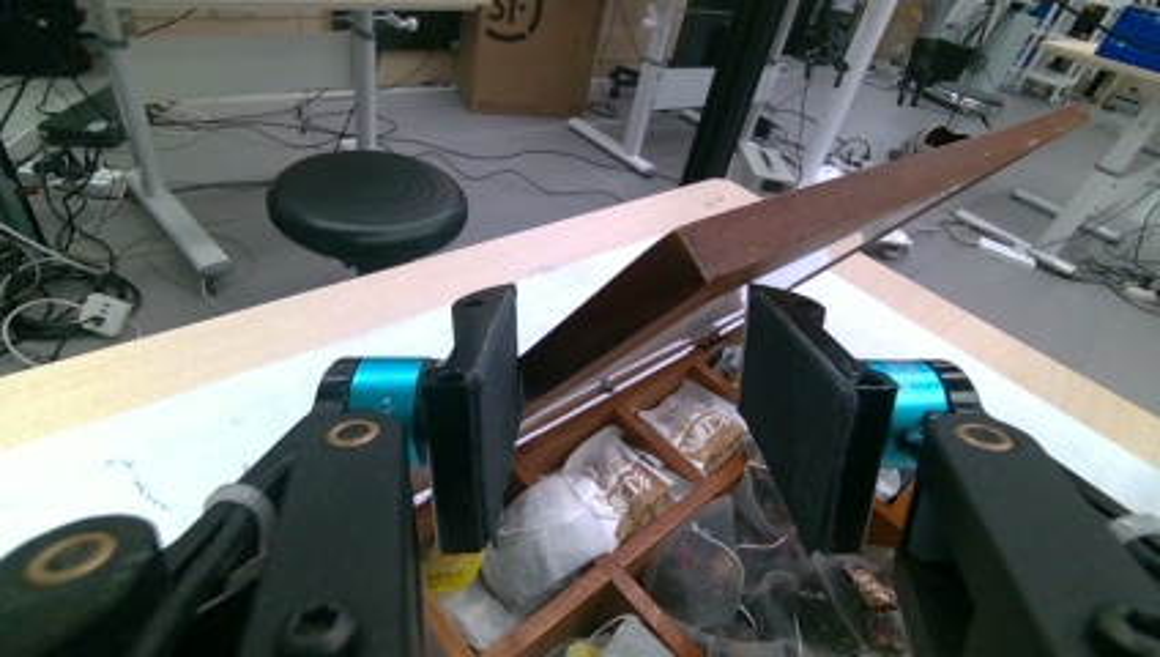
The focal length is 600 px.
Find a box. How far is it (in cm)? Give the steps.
Position in the image: (529, 39)
Edge pixels: (458, 57), (595, 57)
Size in pixels = 595 - 458 = 137 px
Real size ≈ 56.8 cm
Distance from the camera = focal length × real size / size in pixels = 600 × 56.8 / 137 = 248.8 cm
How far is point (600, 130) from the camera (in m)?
2.538
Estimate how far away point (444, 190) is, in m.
1.018
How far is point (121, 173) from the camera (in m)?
1.558
